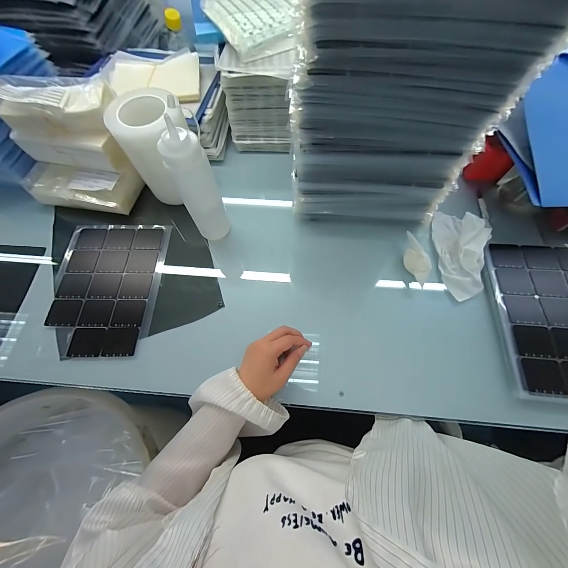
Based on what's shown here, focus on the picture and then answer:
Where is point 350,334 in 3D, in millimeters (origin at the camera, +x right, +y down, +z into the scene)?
(224, 171, 851)

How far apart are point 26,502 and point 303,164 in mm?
1015

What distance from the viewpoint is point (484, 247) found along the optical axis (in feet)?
1.55

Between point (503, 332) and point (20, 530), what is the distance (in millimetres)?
1098

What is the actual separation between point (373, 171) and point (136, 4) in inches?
33.97

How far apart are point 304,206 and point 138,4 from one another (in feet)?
2.67

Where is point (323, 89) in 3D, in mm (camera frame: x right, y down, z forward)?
(53, -259, 335)

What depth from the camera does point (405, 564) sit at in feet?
0.53

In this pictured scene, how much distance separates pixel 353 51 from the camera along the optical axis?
293mm

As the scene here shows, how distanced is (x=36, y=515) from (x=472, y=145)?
3.885 feet

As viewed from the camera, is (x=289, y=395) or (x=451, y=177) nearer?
(x=451, y=177)

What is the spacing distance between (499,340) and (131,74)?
2.966 ft

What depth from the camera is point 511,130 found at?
450 millimetres

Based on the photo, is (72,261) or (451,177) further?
(72,261)

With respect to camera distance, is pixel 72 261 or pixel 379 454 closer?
pixel 379 454

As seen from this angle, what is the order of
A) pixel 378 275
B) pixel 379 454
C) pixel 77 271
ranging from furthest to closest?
pixel 378 275, pixel 77 271, pixel 379 454

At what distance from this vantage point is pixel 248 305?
2.624 feet

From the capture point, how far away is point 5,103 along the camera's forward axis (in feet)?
1.34

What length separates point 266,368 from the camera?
36.5cm

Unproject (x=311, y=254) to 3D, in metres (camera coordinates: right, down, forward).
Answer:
(0.089, -0.097, 0.818)

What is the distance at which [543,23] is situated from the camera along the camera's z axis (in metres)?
0.24

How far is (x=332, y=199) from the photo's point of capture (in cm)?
48.0

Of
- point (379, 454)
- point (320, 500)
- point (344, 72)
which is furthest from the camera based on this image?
point (344, 72)
